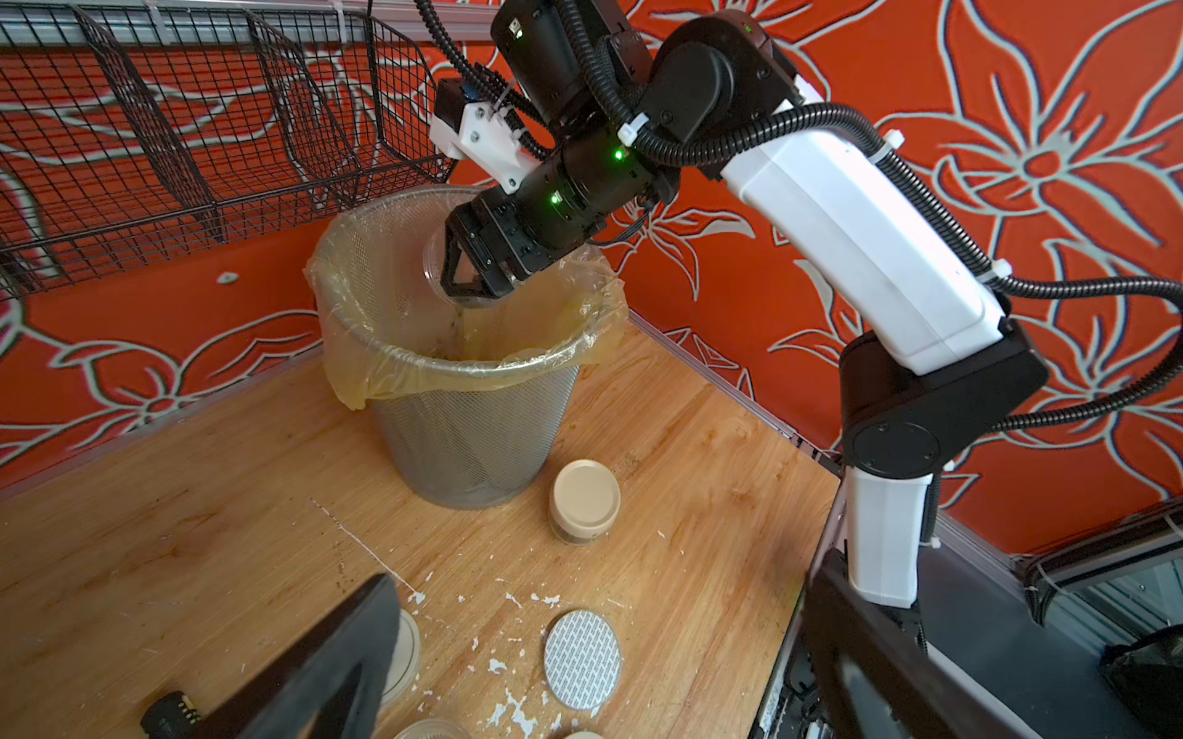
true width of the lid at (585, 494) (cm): 8.0
